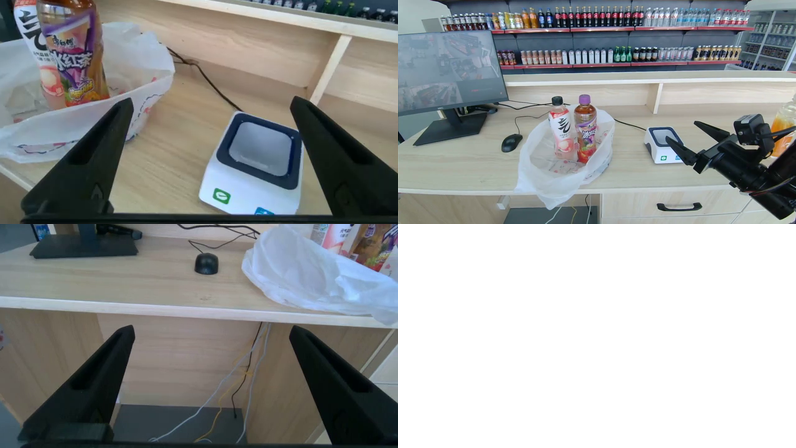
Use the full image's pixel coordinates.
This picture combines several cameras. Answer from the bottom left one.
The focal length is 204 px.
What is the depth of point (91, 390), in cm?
8.0
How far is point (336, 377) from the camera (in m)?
0.087
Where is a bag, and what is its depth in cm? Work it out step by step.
Location: (310, 267)
Edge pixels: (310, 309), (338, 254)
Size in pixels = √((338 − 310)² + (309 − 254)²) = 62 px
Actual size ≈ 8.5 cm
Depth = focal length × actual size ÷ size in pixels = 204 × 8.5 ÷ 62 = 28.0 cm
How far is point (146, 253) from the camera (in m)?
0.523
